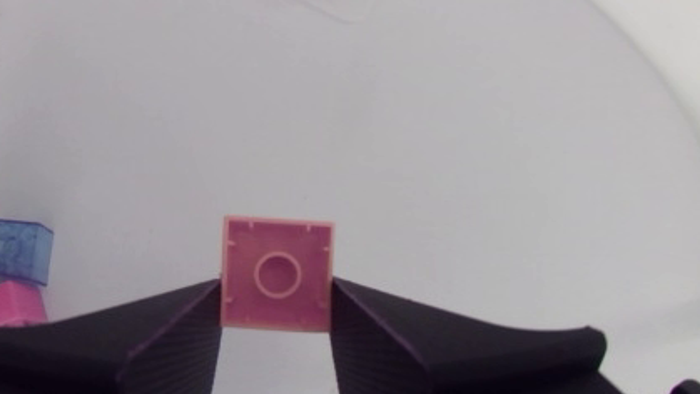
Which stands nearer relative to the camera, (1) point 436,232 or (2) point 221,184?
(2) point 221,184

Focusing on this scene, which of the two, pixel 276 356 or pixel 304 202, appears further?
pixel 304 202

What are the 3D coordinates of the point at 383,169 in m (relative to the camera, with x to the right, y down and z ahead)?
(0.020, -0.016, 0.228)

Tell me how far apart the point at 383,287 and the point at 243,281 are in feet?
0.386

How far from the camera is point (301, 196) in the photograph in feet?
0.680

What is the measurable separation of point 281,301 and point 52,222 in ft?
0.519

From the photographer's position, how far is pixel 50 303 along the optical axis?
0.483 feet

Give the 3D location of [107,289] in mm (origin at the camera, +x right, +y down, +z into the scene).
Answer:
(-121, 49, 160)

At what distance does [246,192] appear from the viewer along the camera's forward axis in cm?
20.0

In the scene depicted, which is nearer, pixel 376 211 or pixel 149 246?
pixel 149 246

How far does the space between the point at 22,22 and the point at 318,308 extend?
31.9 cm

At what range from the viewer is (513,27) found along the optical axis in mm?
332

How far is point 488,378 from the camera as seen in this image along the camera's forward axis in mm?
42

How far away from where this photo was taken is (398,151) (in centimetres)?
23.5

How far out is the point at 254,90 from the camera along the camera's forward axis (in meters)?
0.224

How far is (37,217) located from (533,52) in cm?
42.3

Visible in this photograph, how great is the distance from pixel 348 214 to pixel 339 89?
85mm

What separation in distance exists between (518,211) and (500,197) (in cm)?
1.8

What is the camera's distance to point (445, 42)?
0.289m

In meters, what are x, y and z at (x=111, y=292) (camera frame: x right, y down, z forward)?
(-0.119, 0.050, 0.161)

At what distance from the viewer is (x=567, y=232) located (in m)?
0.254
